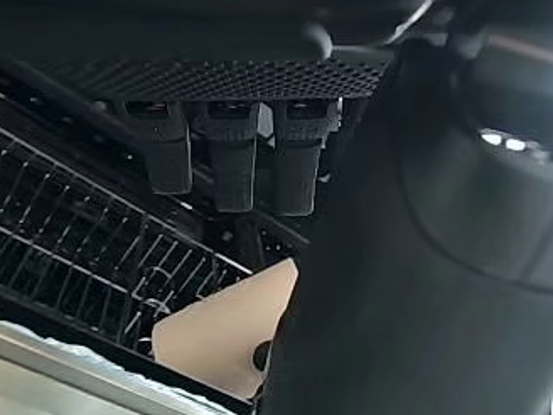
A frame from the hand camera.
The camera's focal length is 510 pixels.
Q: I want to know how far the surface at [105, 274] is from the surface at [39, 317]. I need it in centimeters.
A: Looks like 32.9 cm.
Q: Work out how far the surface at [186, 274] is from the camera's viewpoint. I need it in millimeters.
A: 572 mm, roughly.
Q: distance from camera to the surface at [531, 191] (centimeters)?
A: The surface at [531, 191] sits about 5.5 cm away.
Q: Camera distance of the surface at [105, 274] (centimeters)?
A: Approximately 53.1 cm.
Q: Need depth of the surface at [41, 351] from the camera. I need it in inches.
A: 8.4 in, roughly.
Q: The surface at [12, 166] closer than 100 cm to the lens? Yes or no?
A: Yes.
